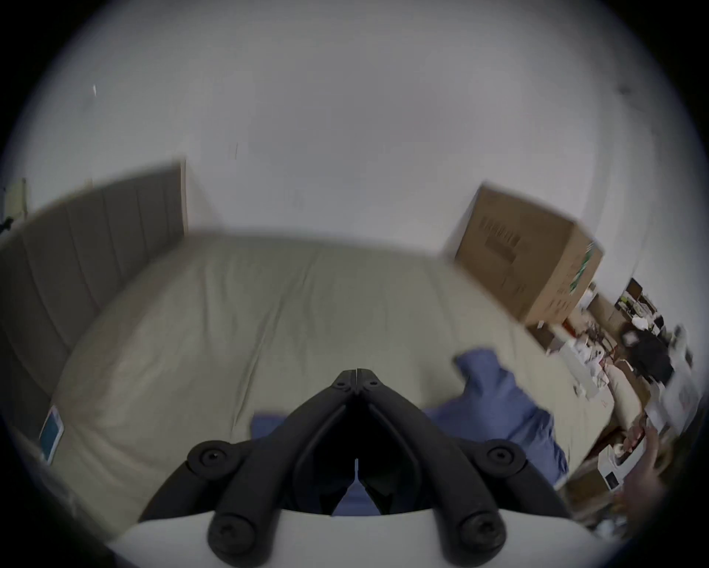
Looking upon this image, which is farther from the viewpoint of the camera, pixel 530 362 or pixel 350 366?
pixel 530 362

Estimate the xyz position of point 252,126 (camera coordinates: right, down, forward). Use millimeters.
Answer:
(-440, -678, 661)

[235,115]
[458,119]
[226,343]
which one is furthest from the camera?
[458,119]

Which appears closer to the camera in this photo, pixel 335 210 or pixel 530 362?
pixel 530 362

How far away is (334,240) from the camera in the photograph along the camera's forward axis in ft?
3.227

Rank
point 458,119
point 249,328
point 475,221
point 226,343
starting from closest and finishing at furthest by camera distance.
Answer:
point 226,343, point 249,328, point 458,119, point 475,221

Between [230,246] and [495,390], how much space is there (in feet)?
3.310

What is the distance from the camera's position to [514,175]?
3.014ft

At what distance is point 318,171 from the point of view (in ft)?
2.723

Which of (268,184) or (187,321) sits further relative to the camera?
(268,184)

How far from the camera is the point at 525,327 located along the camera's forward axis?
0.692 m

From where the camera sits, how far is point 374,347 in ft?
1.541

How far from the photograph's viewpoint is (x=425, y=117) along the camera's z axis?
2.420 ft

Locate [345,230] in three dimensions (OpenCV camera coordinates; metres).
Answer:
(-0.046, -0.269, 1.008)

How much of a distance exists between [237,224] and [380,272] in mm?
720

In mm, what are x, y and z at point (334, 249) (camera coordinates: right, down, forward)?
(-87, -155, 894)

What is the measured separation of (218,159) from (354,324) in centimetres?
91.8

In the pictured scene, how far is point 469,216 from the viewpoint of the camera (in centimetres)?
105.1

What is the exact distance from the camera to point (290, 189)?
2.804 ft

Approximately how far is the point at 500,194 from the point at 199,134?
1459 mm

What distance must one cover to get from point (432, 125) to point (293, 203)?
2.495 feet

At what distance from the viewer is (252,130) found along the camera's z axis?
671 mm

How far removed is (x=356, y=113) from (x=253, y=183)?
0.550 meters
